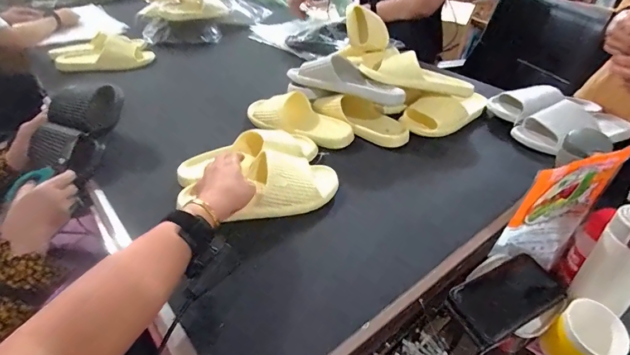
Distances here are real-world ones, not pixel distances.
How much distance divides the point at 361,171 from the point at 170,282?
39.5 cm

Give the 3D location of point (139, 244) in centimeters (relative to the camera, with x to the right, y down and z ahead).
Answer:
(-17.5, 6.7, 37.1)

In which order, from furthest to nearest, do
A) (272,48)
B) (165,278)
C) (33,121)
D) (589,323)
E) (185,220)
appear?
(272,48)
(33,121)
(589,323)
(185,220)
(165,278)

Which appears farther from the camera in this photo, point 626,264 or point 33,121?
point 33,121

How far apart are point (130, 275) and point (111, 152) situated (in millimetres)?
419

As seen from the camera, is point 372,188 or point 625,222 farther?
point 372,188

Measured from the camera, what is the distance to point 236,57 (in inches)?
54.48

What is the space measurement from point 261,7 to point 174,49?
40.5 cm

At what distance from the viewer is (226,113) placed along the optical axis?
59.14 inches

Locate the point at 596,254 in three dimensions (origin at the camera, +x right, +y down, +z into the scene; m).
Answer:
(0.360, 0.099, 0.476)

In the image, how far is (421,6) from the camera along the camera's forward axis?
1.281 m

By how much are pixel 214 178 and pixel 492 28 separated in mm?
1308

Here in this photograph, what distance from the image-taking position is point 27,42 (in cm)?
128.7

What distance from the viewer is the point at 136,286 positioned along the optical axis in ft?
1.118

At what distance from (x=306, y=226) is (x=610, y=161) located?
43.5 centimetres

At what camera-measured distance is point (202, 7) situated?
1223 millimetres

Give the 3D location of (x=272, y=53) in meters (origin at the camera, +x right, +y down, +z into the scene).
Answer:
(-0.157, -0.462, 1.389)

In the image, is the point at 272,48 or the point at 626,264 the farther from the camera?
the point at 272,48

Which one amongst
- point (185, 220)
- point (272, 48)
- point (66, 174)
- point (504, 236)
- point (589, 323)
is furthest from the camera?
point (272, 48)

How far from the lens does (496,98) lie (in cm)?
84.4

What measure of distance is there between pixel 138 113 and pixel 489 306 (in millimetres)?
1222

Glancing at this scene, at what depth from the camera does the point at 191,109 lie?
4.783 ft

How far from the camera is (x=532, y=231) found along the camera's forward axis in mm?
571
